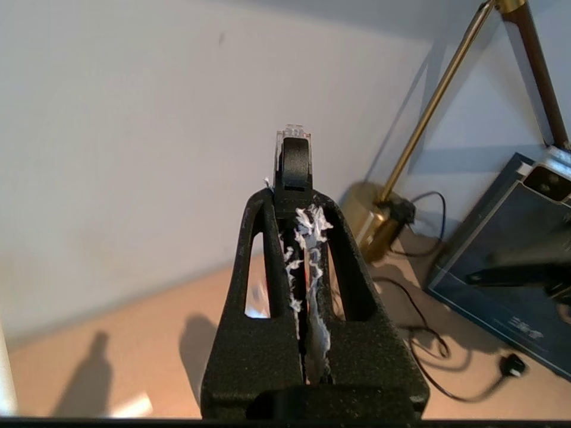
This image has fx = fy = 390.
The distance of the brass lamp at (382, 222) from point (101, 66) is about 0.477 meters.
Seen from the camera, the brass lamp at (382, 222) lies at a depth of 0.634 meters.
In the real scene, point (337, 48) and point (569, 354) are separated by 0.575 meters, point to point.
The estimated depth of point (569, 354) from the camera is 0.612 meters.
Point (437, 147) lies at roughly 0.778 meters from the camera.
